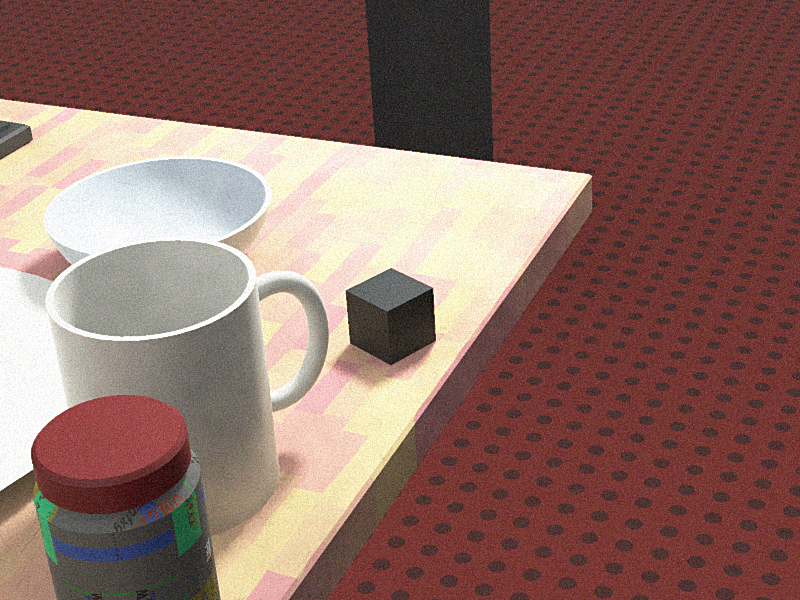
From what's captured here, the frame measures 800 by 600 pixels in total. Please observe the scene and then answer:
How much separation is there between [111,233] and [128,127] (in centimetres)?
19.4

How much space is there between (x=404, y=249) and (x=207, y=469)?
0.272m

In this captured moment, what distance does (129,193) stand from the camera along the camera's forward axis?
864 mm

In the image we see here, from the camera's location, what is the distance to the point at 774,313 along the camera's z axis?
2340mm

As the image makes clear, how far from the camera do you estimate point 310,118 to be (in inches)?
125.09

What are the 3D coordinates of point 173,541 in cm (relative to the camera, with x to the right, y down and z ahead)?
(-8.0, 8.5, 49.9)

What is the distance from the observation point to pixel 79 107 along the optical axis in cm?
331.4

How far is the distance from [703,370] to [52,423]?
1799 millimetres

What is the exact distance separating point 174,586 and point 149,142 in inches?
21.41

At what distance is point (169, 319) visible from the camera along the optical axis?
65.6cm

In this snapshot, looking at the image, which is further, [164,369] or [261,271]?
[261,271]

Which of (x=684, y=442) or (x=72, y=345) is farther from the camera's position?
(x=684, y=442)

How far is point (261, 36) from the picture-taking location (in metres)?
3.675

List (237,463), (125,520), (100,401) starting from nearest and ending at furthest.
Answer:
(125,520) → (100,401) → (237,463)

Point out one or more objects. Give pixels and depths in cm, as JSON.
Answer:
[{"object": "block", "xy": [391, 315], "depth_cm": 71.4}, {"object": "jar", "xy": [123, 503], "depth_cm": 48.4}]

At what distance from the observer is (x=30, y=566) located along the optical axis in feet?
1.985

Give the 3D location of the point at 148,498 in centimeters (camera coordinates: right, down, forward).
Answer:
(-8.7, 6.9, 48.8)

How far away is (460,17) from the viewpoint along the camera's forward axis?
2.414 m
